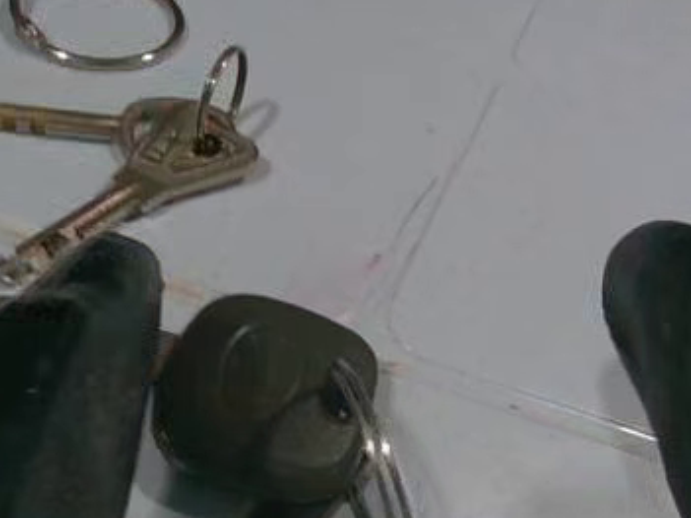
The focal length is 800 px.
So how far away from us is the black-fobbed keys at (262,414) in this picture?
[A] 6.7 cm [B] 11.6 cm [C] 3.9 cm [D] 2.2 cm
B

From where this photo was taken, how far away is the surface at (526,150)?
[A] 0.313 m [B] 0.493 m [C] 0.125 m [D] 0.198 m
D

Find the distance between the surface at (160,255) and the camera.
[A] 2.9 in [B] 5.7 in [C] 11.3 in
B

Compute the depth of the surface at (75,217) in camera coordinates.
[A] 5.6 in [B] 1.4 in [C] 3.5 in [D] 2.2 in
A

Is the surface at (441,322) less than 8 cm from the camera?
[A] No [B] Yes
A

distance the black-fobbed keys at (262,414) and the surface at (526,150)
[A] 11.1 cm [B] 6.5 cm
A

